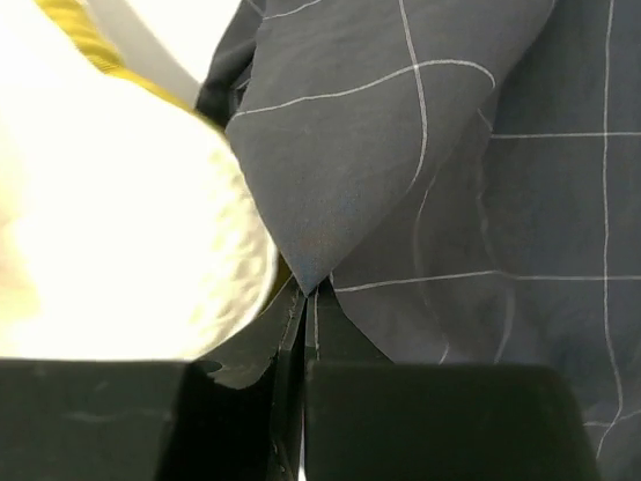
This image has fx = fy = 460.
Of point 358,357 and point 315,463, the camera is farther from point 358,357.
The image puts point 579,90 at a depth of 29 cm.
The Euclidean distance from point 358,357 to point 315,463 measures 5 cm.
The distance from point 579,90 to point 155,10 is 31 cm.
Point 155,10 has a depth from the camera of 33 cm.
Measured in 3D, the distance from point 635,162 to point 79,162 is 34 cm.
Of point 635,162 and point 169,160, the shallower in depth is point 169,160.
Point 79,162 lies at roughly 24 cm from the camera.
